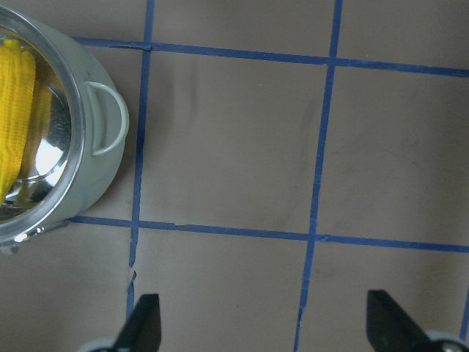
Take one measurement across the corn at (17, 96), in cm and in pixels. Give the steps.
Actual size ≈ 14.9 cm
Edges: (17, 42), (17, 177)
Apparent size = 177 − 42 = 135 px
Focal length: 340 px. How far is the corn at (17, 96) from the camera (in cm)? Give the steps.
Depth = focal length × actual size ÷ apparent size = 340 × 14.9 ÷ 135 = 37.5 cm
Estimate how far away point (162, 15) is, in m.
0.432
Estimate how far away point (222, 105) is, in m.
0.446
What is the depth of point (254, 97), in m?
0.444
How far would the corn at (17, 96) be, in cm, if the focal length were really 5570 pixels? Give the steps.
Depth = focal length × actual size ÷ apparent size = 5570 × 14.9 ÷ 135 = 614.8 cm
